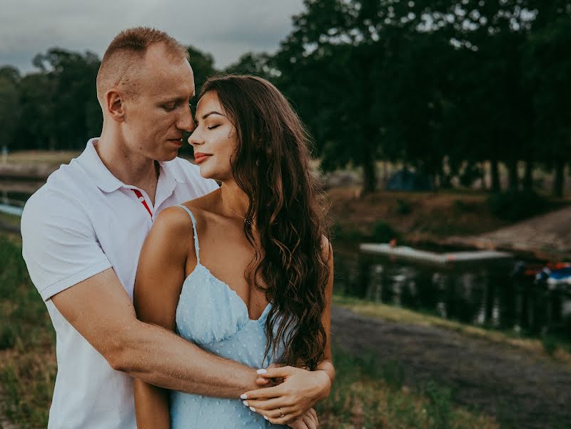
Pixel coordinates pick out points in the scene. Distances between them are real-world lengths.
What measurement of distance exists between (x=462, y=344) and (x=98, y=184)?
1118 centimetres

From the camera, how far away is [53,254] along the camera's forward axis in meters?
2.22

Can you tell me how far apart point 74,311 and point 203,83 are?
1.03m

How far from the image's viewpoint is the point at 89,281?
2.22m

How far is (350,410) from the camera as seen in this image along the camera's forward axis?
640 cm

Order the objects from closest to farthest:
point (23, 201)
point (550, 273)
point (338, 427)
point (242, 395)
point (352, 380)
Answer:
1. point (242, 395)
2. point (338, 427)
3. point (352, 380)
4. point (550, 273)
5. point (23, 201)

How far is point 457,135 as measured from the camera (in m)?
35.4

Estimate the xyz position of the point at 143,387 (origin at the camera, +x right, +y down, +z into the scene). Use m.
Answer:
(-0.49, 0.60, 2.33)

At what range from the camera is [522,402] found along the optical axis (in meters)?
9.12

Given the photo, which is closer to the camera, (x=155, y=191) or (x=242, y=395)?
(x=242, y=395)

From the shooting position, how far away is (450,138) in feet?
119

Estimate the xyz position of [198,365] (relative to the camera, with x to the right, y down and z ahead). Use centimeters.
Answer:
(-29, 50, 222)

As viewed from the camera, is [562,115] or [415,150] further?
[415,150]

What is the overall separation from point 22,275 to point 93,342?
10823mm

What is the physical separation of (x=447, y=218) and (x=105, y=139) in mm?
33129

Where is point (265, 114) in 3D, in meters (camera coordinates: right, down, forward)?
(-0.07, -0.36, 2.44)

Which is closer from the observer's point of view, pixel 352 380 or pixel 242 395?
pixel 242 395

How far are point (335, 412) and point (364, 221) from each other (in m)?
30.9

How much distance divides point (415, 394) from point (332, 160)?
110 feet

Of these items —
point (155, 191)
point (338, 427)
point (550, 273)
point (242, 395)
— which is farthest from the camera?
point (550, 273)

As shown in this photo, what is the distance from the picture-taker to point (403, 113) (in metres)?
36.2

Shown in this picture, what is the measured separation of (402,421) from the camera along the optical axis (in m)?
6.19

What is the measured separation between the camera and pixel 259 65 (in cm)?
5861
